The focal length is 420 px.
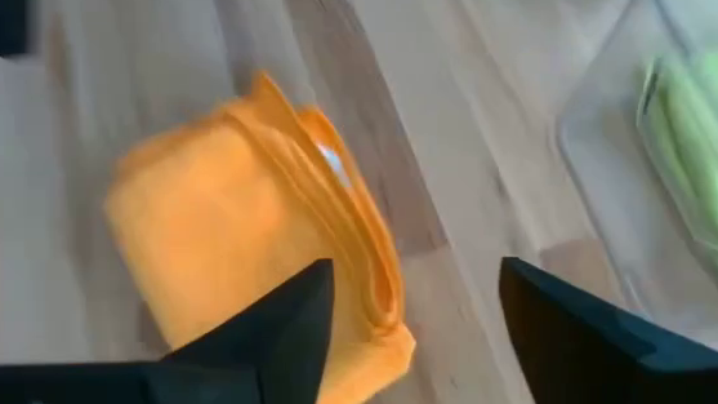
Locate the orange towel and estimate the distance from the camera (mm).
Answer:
(235,216), 207 mm

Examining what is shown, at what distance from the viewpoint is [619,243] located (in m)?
0.221

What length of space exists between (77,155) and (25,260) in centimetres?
5.9

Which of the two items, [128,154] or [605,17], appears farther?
[605,17]

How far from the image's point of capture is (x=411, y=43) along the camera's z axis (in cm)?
26.1

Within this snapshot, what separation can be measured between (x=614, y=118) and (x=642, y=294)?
0.106 metres

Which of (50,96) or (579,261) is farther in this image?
(50,96)

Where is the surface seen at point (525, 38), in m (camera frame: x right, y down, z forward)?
(0.108, -0.106, 0.264)

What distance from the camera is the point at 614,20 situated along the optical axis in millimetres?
270

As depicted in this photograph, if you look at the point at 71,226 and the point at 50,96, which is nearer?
the point at 71,226

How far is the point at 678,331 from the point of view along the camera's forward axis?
206 mm

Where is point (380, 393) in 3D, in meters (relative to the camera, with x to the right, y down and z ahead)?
(0.011, 0.090, 0.195)

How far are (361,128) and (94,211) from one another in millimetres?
147

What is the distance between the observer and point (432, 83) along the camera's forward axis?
0.252 m

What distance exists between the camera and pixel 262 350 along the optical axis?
61 millimetres

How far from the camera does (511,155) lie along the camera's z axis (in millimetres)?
237

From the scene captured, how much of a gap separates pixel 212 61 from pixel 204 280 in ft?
0.434

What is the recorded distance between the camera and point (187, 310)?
0.200m
